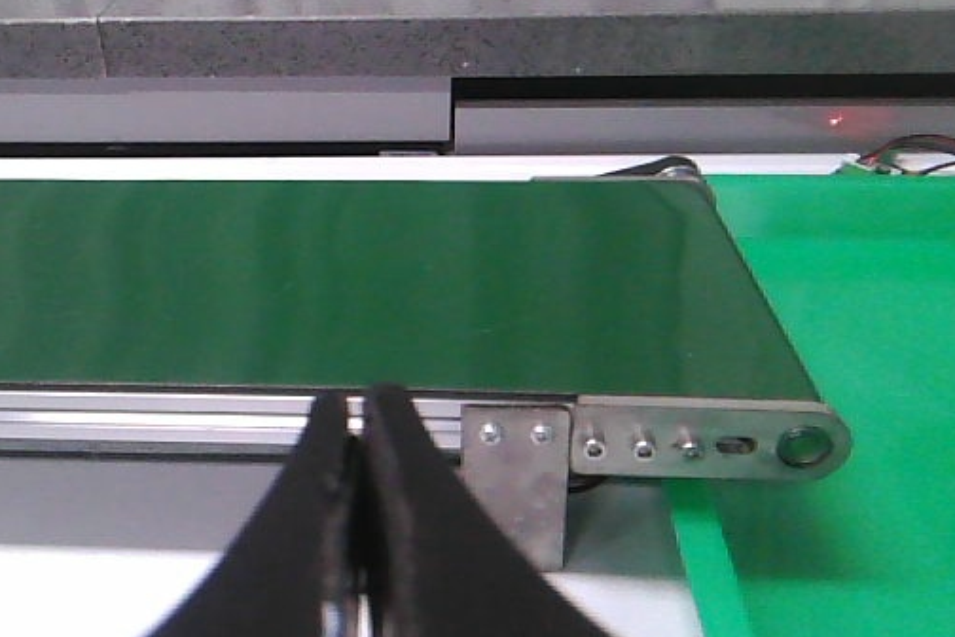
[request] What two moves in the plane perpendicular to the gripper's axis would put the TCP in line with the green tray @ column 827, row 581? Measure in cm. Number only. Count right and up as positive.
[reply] [15.3, -15.4]
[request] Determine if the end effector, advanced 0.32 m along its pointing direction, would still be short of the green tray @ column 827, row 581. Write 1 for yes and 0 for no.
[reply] 0
